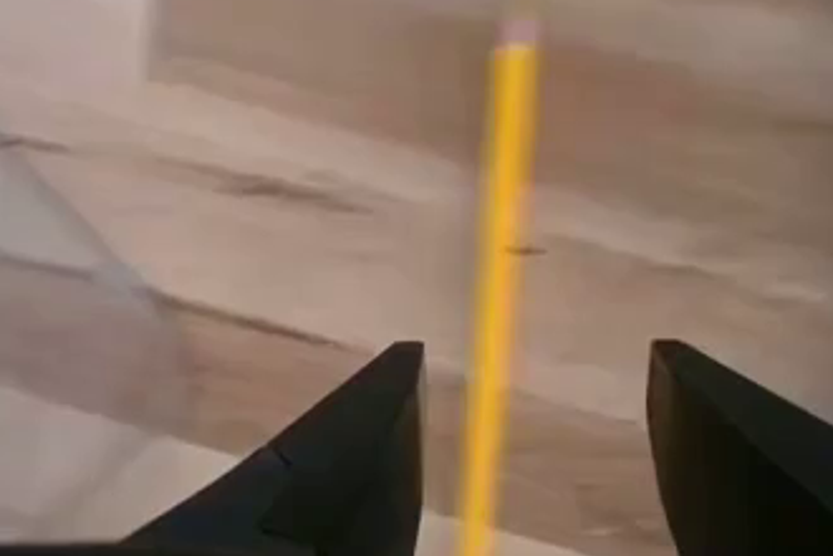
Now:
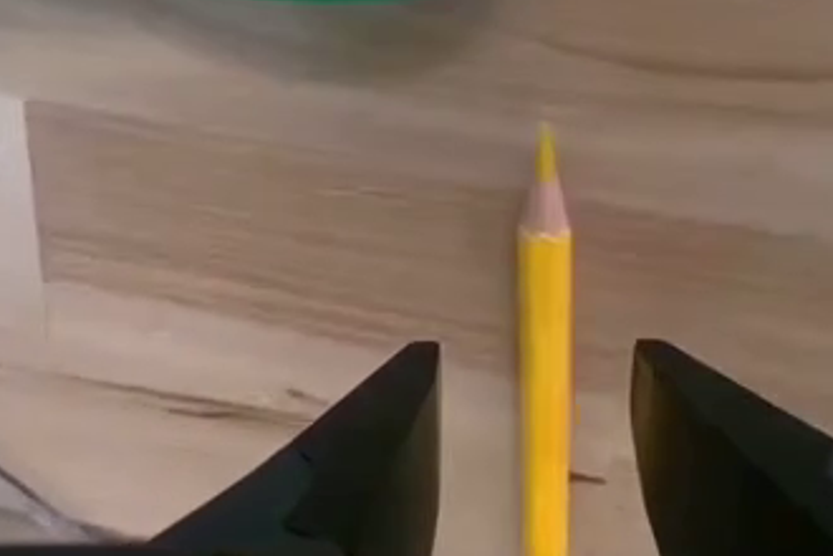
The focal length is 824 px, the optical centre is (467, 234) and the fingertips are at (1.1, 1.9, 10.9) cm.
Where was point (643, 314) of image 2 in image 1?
[574, 125]
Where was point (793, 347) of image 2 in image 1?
[674, 152]
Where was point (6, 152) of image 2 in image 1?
out of view
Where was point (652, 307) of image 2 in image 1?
[579, 118]
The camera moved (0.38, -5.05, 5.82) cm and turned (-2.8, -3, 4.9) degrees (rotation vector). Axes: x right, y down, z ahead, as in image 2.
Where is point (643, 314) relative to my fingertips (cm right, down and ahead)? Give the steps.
Same point in image 1: (574, 125)
Lens distortion: small
Without the rotation = (574, 125) rotated by (2.8, 3, -4.9) degrees = (608, 72)
Disparity in y = 72 - 314 = -242 px
Pixels from centre = 72 - 234 = -162 px
Depth = (focal length × move down - pixels from centre × move ahead) / disparity = (824 × (-5.05) - (-162) × 5.82) / (-242) = (-4161.2 - (-942.84)) / (-242) = -3218.36 / (-242) = 13.3 cm
Right of the camera = (x - centre x) × depth / focal length = (643 - 467) × 13.3 / 824 = 2.8 cm
Down from the camera = (y - centre y) × depth / focal length = (314 - 234) × 13.3 / 824 = 1.3 cm
Offset = (right, down, depth) - fingertips = (2.8, 1.3, 13.3) - (1.1, 1.9, 10.9) = (1.7, -0.6, 2.4) cm
Between the fingers? no
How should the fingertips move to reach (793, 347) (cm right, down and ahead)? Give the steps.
Same point in image 1: (674, 152)
Lens distortion: small
Without the rotation = (674, 152) rotated by (2.8, 3, -4.9) degrees = (712, 90)
Disparity in y = 90 - 347 = -257 px
Pixels from centre = 90 - 234 = -144 px
Depth = (focal length × move down - pixels from centre × move ahead) / disparity = (824 × (-5.05) - (-144) × 5.82) / (-257) = (-4161.2 - (-838.08)) / (-257) = -3323.12 / (-257) = 12.9 cm
Right of the camera = (x - centre x) × depth / focal length = (793 - 467) × 12.9 / 824 = 5.1 cm
Down from the camera = (y - centre y) × depth / focal length = (347 - 234) × 12.9 / 824 = 1.8 cm
Offset = (right, down, depth) - fingertips = (5.1, 1.8, 12.9) - (1.1, 1.9, 10.9) = (4.0, -0.1, 2.0) cm
Between the fingers? no
